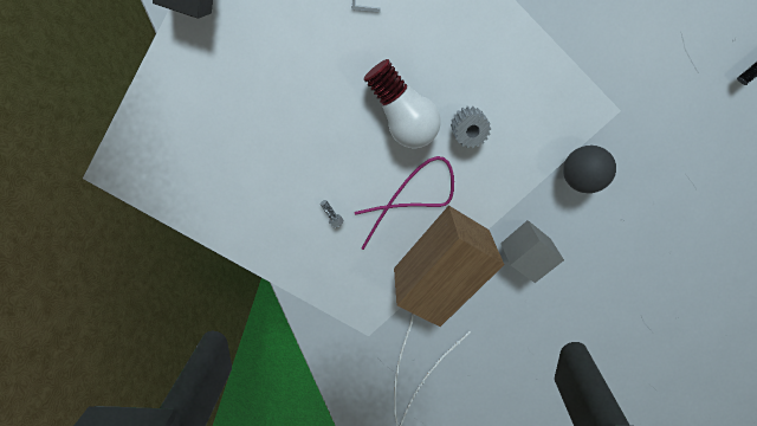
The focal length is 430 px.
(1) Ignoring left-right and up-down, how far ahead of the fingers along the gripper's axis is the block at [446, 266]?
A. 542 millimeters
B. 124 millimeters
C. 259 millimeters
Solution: C
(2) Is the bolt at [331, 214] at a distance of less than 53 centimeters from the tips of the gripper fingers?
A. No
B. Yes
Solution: B
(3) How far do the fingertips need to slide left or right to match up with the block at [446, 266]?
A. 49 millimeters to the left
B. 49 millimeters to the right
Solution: B
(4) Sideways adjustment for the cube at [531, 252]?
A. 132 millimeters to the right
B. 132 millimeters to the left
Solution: A
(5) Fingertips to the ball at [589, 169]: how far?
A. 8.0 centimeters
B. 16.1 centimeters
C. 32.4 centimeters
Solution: C
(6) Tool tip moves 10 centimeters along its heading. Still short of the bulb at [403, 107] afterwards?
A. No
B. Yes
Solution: B
